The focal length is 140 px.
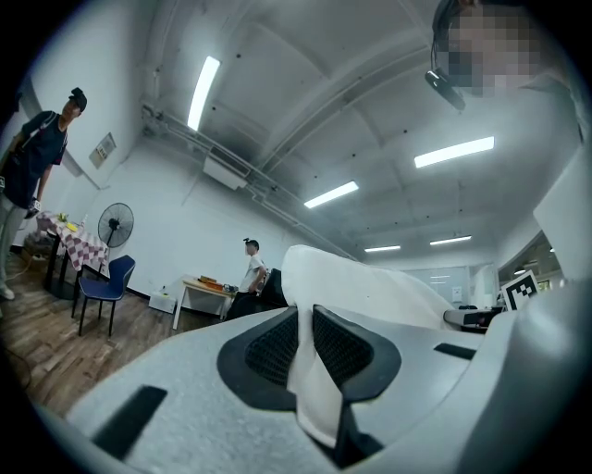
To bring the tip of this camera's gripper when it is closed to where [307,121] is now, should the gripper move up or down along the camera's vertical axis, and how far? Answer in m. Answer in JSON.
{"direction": "up", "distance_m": 1.806}

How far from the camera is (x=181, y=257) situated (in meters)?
2.288

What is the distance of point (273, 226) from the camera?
3760 millimetres

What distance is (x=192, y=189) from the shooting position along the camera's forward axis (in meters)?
2.539

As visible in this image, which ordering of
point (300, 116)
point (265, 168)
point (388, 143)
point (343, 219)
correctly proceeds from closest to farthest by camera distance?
point (300, 116), point (388, 143), point (265, 168), point (343, 219)

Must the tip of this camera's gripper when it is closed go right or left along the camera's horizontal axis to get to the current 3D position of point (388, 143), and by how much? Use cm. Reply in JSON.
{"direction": "right", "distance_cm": 158.1}

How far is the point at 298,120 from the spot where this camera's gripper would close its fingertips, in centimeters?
251.7

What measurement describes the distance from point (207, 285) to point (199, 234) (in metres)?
1.237

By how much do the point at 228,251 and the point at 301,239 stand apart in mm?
2165

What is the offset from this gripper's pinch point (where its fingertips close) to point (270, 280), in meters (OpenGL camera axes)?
(-0.133, -0.124, -0.454)

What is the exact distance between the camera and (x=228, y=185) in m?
2.875

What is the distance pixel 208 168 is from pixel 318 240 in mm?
3642

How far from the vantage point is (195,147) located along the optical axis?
2.419 m

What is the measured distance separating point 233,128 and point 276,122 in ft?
2.896

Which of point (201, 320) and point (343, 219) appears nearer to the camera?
point (201, 320)

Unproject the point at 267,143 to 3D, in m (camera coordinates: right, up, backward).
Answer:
(-0.612, 1.744, -2.297)

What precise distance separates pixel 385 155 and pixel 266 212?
306.0 cm

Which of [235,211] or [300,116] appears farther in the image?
[235,211]

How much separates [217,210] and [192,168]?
1.180 meters

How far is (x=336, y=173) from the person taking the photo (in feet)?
9.859

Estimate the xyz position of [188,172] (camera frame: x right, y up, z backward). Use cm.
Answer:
(-249.7, 144.3, -246.4)

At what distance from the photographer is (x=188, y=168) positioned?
2463mm

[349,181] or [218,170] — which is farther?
[218,170]

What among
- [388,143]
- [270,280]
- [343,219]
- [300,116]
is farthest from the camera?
[343,219]

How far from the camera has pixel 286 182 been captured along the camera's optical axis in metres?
3.611

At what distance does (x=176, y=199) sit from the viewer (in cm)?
229.6

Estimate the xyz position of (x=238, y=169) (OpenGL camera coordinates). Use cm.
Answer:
(-122.1, 132.4, -245.8)
